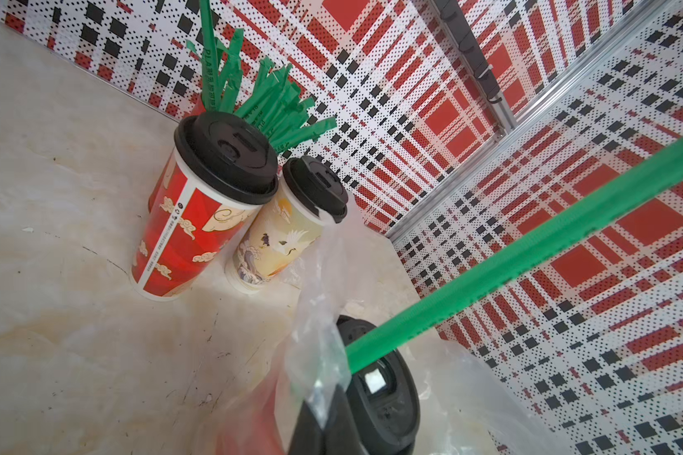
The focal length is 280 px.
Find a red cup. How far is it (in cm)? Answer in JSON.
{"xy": [217, 181], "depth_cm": 20.0}
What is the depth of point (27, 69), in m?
0.364
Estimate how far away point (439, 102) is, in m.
0.687
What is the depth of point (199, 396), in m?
0.266
